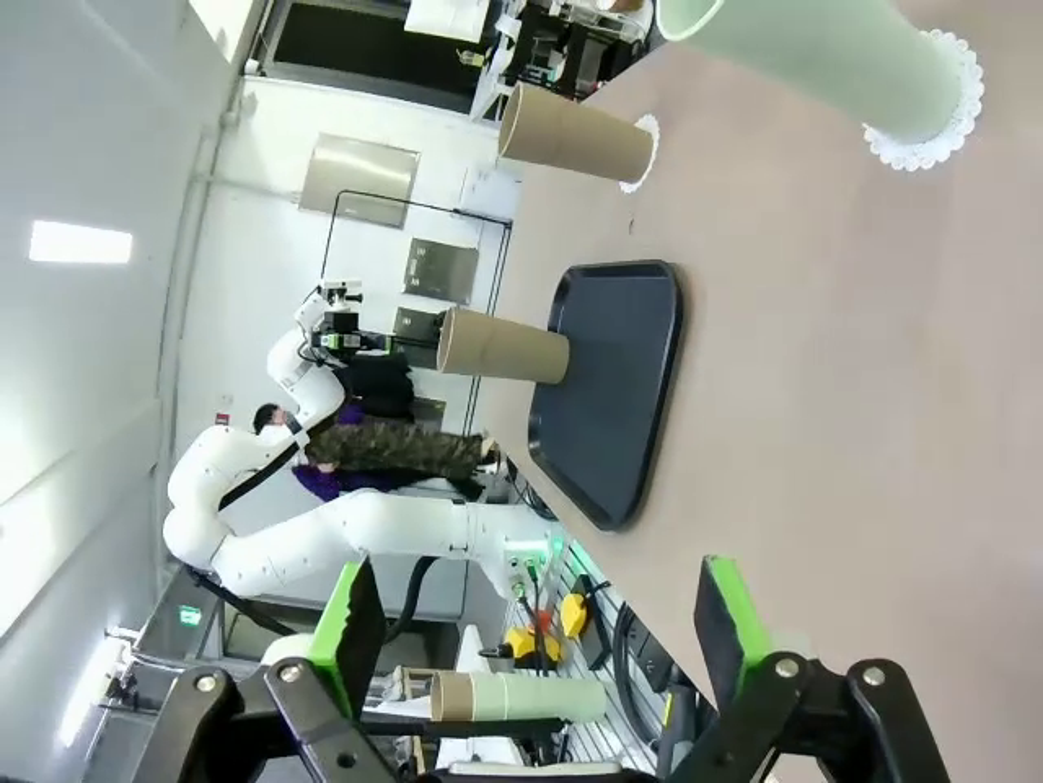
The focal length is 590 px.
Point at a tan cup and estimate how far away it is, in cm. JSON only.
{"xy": [486, 346], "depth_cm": 70.4}
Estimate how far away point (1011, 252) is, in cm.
20.4
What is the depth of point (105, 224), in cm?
244.9
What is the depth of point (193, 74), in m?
2.833
